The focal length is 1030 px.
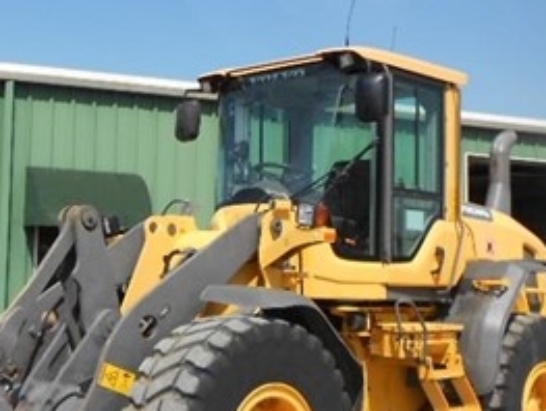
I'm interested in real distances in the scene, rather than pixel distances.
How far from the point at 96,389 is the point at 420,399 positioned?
10.1ft

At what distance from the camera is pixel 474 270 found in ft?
26.1

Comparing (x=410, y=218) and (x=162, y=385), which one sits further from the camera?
(x=410, y=218)

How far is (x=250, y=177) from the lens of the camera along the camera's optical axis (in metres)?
7.47

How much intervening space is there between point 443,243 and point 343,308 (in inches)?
42.3

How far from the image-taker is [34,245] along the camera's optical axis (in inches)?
482

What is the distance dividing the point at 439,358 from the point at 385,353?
0.46m

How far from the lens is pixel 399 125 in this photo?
7.29 m

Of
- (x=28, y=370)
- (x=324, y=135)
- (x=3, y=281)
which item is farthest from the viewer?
(x=3, y=281)

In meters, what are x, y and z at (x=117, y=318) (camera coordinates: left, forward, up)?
(0.91, 5.98, -0.67)

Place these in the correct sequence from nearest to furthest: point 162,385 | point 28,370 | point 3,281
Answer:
point 162,385 → point 28,370 → point 3,281

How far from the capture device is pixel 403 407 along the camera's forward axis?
294 inches

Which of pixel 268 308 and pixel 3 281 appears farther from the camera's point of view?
pixel 3 281

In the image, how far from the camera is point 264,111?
24.9 ft

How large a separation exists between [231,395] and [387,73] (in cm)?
242

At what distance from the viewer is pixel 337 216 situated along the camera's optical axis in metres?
7.09

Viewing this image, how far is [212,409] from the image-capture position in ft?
16.7

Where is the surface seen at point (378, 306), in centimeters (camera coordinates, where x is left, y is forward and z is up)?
(-72, 724, -70)

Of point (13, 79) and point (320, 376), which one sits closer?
point (320, 376)

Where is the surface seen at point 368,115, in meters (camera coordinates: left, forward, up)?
(-0.59, 6.48, 0.56)

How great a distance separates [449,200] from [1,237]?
607 cm

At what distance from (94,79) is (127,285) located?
6.68m

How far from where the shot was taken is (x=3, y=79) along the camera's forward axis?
39.1 ft
